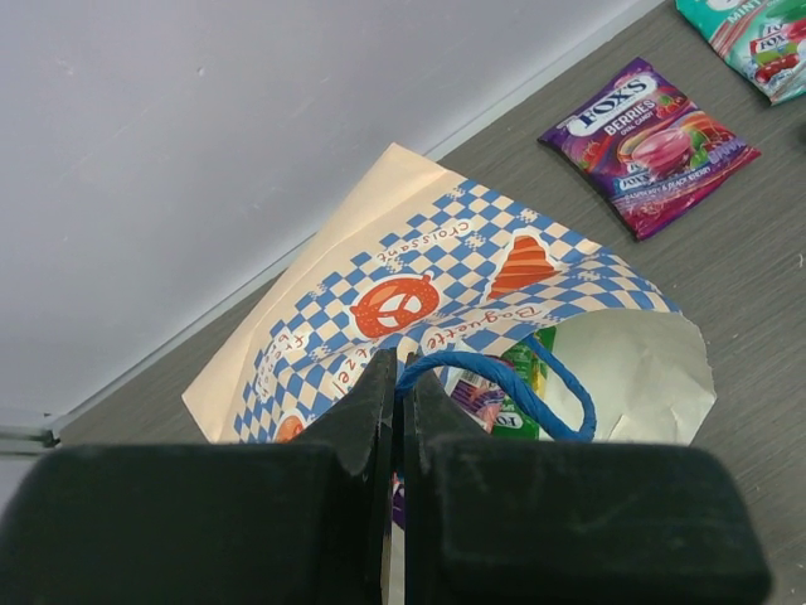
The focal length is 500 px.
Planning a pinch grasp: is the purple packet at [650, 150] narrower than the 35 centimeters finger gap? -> yes
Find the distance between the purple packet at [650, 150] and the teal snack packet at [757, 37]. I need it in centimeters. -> 16.4 centimeters
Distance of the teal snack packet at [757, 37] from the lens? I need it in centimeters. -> 47.9 centimeters
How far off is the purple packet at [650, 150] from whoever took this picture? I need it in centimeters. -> 46.2 centimeters
